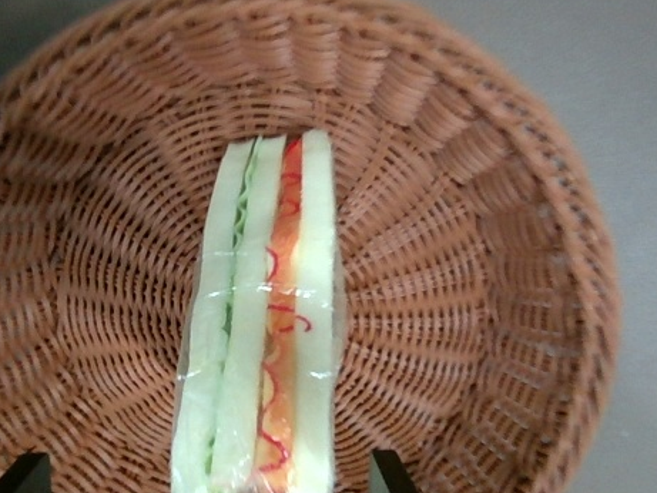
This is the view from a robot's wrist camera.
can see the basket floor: True
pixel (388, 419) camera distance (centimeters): 28.3
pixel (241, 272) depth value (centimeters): 21.3
